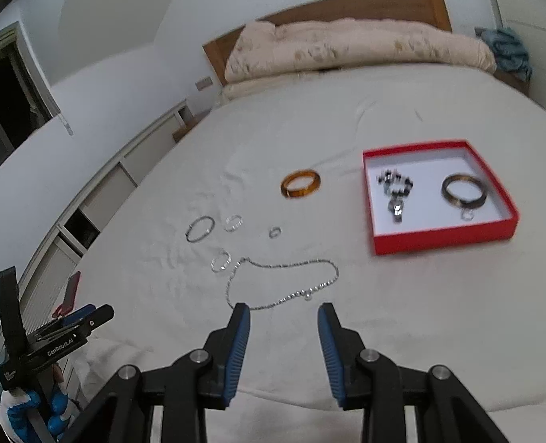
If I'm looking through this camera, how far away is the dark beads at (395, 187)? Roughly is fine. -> 14 in.
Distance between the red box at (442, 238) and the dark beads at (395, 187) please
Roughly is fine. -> 6 in.
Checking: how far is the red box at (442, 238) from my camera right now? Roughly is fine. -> 9 in.
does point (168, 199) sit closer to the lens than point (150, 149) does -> Yes.
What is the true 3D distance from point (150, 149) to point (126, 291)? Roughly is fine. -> 63 in.
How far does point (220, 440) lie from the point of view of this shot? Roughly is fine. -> 7 in.
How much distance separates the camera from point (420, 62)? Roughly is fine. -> 37 in.
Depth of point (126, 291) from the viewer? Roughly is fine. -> 17 in.
